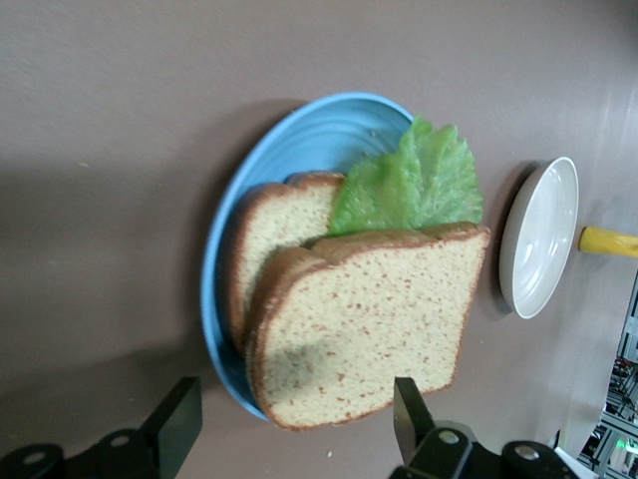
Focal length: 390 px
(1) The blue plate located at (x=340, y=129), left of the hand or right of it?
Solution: Right
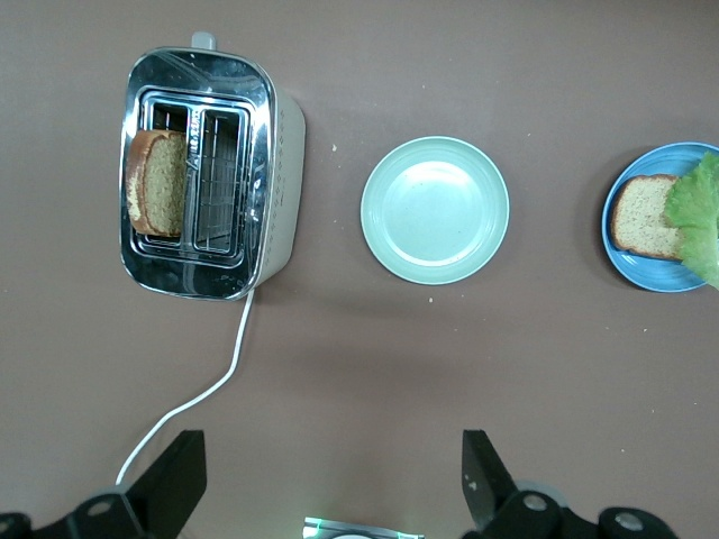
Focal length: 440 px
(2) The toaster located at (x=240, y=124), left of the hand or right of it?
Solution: Left
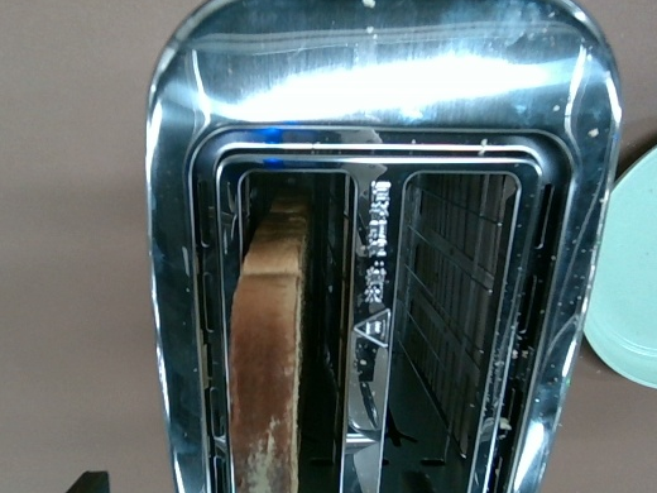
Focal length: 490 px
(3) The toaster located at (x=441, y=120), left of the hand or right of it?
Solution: Right
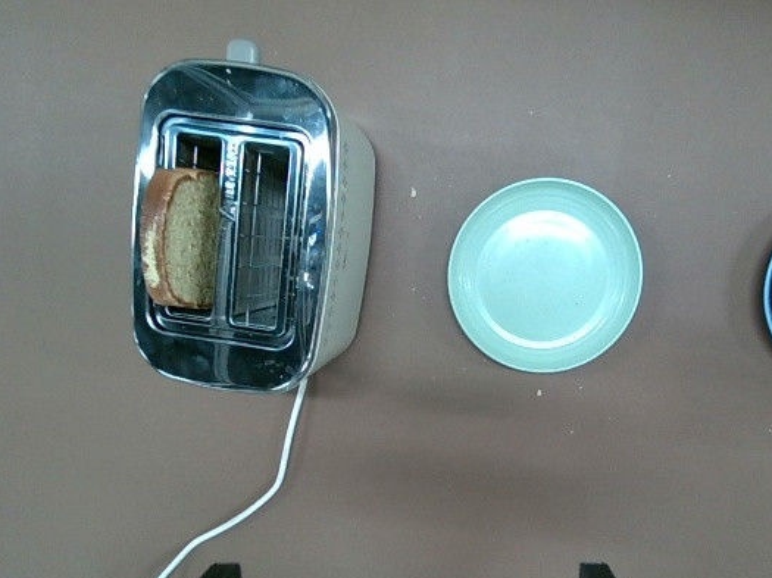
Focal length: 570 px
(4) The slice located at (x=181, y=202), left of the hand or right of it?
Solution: Left
